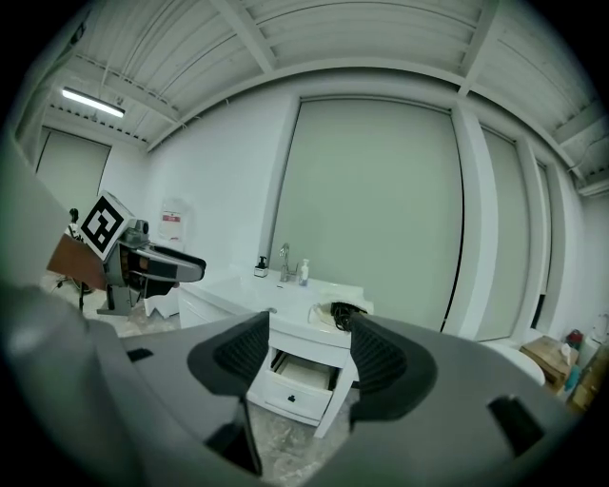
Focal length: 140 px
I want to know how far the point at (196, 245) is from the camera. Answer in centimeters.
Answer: approximately 133.7cm
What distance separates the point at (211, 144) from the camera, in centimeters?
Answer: approximately 136.8cm
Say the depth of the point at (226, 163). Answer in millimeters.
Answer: approximately 1247mm
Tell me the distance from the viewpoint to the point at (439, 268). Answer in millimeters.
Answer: approximately 844mm
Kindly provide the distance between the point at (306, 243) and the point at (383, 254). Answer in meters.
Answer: approximately 0.584m
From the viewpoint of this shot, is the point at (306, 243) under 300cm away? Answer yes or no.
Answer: yes
